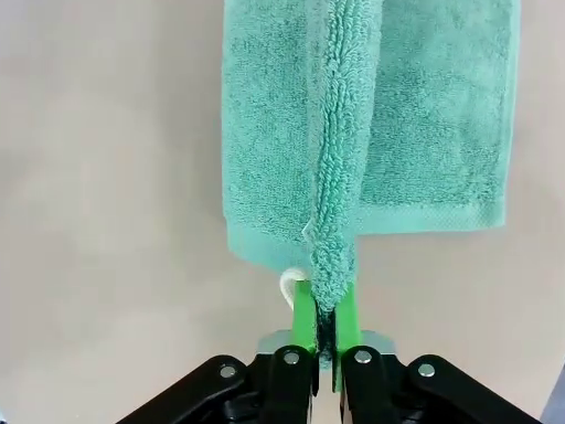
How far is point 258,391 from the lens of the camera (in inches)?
3.87

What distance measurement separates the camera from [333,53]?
0.393 feet

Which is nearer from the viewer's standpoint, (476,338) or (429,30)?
(429,30)

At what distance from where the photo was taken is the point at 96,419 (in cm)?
31.1

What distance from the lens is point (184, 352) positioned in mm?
281

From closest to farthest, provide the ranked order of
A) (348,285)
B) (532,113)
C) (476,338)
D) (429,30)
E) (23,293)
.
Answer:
1. (348,285)
2. (429,30)
3. (532,113)
4. (23,293)
5. (476,338)

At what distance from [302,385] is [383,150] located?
0.166 meters

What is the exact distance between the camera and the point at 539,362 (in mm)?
306

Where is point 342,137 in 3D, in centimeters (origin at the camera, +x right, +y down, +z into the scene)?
(1.9, -2.4, 12.6)

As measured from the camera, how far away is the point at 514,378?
310 millimetres

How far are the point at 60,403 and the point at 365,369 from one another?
0.341 m

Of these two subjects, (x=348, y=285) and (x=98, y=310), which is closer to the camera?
(x=348, y=285)

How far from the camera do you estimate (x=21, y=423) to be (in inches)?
12.60

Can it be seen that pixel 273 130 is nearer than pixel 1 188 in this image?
Yes

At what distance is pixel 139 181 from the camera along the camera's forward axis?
23.6cm

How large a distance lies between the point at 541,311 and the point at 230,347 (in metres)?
0.258

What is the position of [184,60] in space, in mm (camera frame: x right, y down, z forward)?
(-56, -86, 212)

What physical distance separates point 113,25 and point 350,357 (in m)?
0.214

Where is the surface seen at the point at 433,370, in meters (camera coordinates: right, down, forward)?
(0.039, 0.042, 0.094)

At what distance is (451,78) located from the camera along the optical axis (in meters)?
0.213

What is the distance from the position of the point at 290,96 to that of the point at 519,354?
0.296 metres

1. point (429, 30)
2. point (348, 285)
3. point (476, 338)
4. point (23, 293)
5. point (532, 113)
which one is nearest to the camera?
point (348, 285)

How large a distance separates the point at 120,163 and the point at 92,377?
0.188 meters
